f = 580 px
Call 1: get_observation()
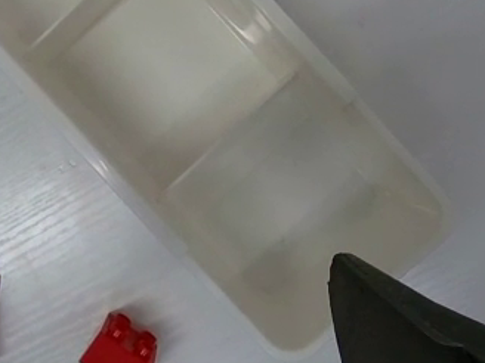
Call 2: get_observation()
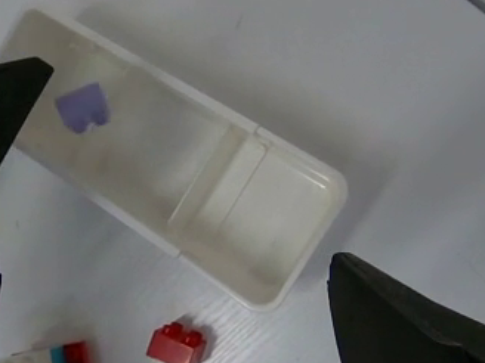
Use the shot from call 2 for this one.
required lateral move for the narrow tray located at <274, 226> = Right.
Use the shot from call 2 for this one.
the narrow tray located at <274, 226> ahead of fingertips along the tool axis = 0.17 m.
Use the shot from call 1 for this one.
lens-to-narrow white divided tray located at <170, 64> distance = 0.29 m.
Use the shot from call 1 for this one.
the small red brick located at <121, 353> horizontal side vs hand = Left.
